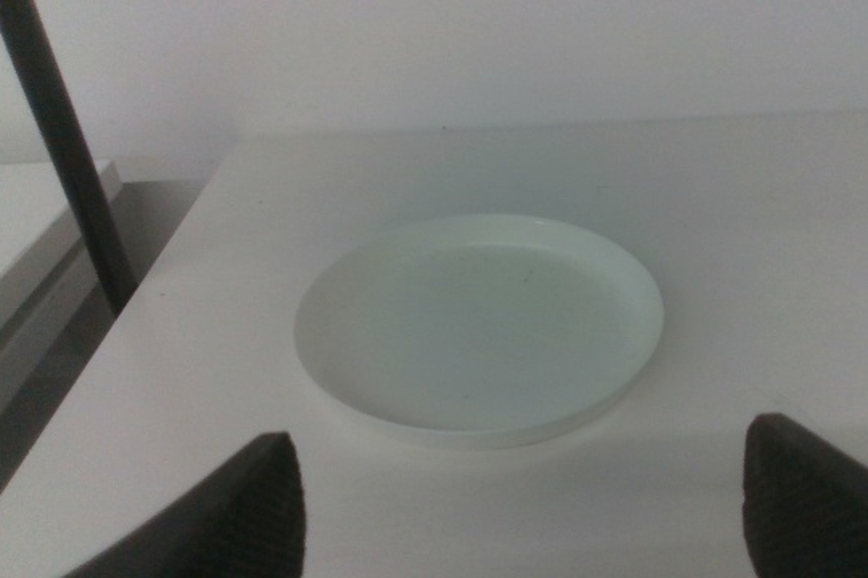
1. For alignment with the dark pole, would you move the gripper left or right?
Left
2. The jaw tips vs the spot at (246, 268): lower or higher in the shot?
Lower
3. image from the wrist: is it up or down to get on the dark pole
Up
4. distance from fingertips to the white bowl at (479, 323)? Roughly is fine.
11 inches
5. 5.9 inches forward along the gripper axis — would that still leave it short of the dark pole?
Yep
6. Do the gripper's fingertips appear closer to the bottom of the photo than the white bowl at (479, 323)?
Yep
